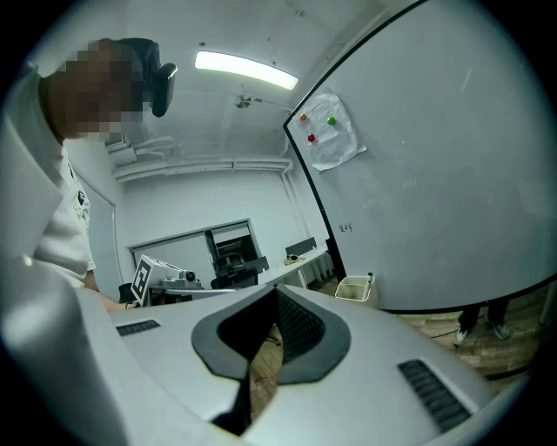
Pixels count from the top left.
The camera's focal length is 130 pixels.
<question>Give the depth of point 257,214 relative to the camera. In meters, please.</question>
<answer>Roughly 2.632 meters from the viewpoint.</answer>
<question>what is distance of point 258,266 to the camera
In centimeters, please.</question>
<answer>Roughly 218.0 centimeters from the viewpoint.</answer>
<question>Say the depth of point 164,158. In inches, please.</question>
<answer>Roughly 63.1 inches from the viewpoint.</answer>
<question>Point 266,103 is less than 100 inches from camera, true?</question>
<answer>Yes</answer>
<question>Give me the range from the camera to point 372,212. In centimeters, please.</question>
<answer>Around 35.5 centimeters.</answer>
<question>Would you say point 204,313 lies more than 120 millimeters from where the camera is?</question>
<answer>No</answer>
